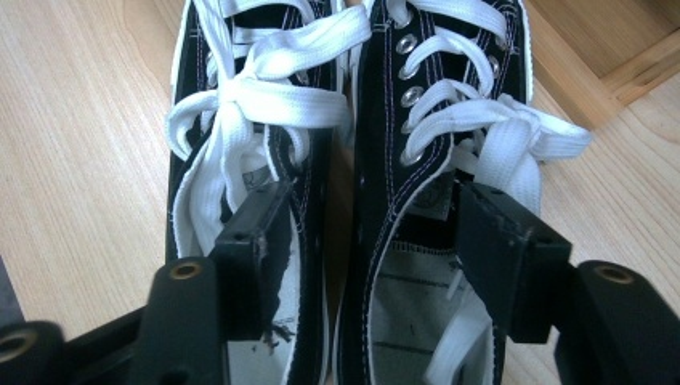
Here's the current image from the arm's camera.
What depth would a depth sensor at the camera report for the surface at (655, 50)? Give it in centimeters. 19.1
distance camera the surface at (66, 143)
Give it in centimeters. 19.9
In this picture, how far from the camera is the surface at (116, 355)? Give it in centimeters. 6.5
How far away does the surface at (571, 292) sit from the point where this was shot? Give it in centimeters. 6.6
depth of the surface at (259, 162)
Give it in centimeters. 12.5
